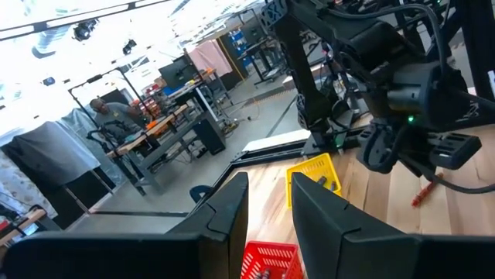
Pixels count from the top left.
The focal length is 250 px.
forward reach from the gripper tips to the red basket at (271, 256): 0.261 meters
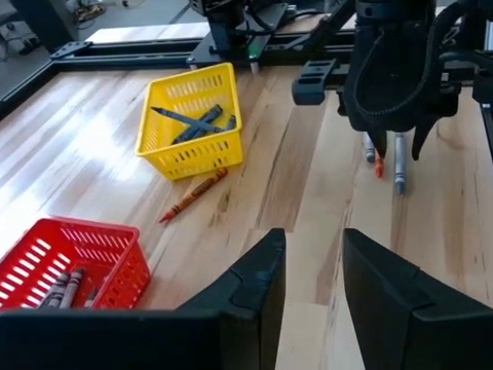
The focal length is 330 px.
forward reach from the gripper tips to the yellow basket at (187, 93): 0.373 meters
